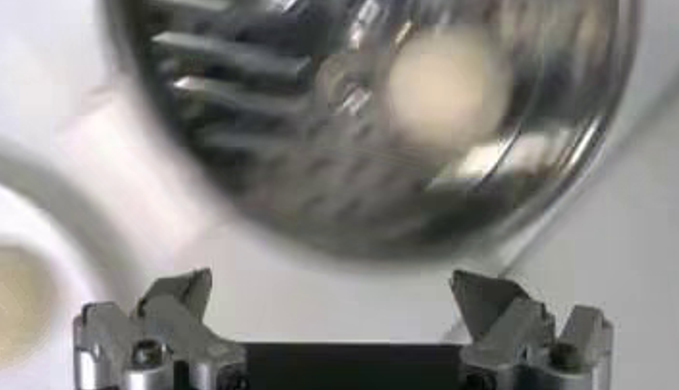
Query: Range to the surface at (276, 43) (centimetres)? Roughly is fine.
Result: 35
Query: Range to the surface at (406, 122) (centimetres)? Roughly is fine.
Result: 38
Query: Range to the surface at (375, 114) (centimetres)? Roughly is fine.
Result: 38
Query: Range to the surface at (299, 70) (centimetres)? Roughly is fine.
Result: 36
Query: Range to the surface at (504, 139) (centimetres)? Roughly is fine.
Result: 38
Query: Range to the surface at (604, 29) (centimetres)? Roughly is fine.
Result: 37
